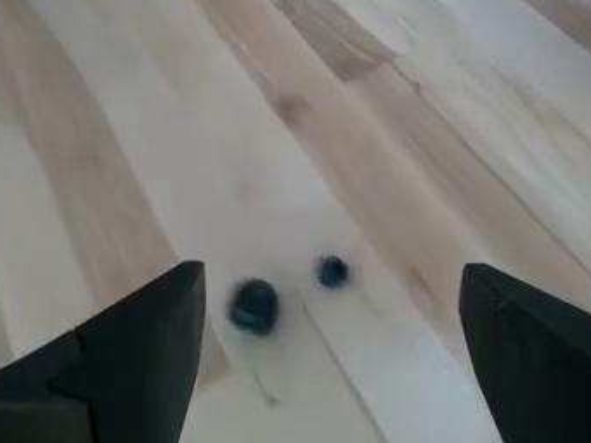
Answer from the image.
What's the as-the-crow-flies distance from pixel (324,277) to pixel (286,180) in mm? Best guess: 61 mm.
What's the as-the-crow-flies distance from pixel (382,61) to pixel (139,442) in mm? Best guess: 299 mm.
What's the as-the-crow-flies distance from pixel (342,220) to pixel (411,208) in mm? Best guess: 36 mm.
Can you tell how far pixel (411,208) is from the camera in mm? I'd estimate 288 mm.
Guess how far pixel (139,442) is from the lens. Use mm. Maybe 74 mm.
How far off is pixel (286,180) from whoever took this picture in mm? Pixel (286,180) sits about 302 mm away.
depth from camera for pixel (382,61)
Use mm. Depth: 335 mm.
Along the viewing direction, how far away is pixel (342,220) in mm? That's 288 mm.
